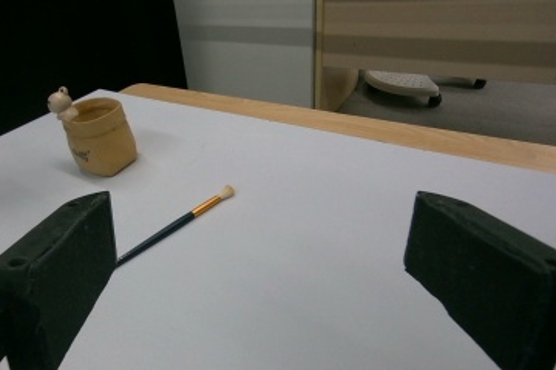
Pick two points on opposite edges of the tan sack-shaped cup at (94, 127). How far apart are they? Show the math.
Physical size ~ 7.2 cm
Edge pixels: (69, 140), (124, 113)
Size in the image = sqrt((124 - 69)**2 + (140 - 113)**2) = 61 px
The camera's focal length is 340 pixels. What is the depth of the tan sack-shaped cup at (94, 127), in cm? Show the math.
Depth = focal length * physical size / size in the image = 340 * 7.2 / 61 = 40.1 cm
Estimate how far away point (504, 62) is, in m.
1.105
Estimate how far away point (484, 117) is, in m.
1.529
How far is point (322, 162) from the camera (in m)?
0.382
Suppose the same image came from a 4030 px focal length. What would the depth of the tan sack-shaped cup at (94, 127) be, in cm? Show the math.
Depth = focal length * physical size / size in the image = 4030 * 7.2 / 61 = 475.7 cm
